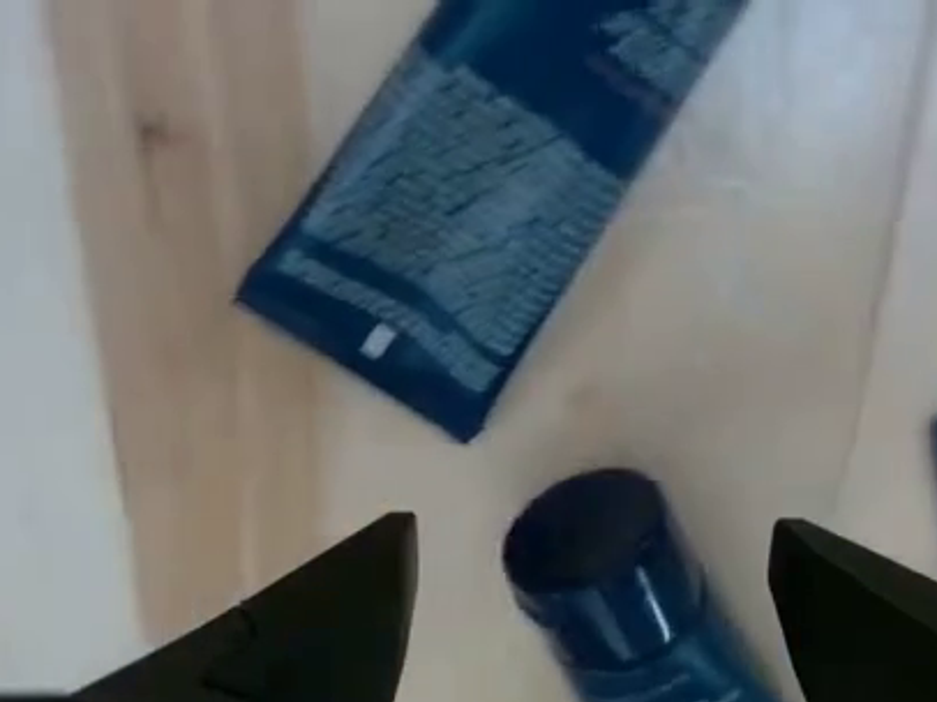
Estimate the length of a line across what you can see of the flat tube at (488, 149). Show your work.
Physical span ≈ 3.6 cm
Edge pixels: (382, 83), (605, 223)
Apparent span = √((605 - 382)² + (223 - 83)²) = 263 px
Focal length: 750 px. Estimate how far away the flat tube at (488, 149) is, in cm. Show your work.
Distance from the camera = focal length · physical span / apparent span = 750 · 3.6 / 263 = 10.3 cm
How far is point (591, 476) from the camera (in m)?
0.13
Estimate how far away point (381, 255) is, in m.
0.11
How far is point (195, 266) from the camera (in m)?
0.12
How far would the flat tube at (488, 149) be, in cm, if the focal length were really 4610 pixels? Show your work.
Distance from the camera = focal length · physical span / apparent span = 4610 · 3.6 / 263 = 63.1 cm
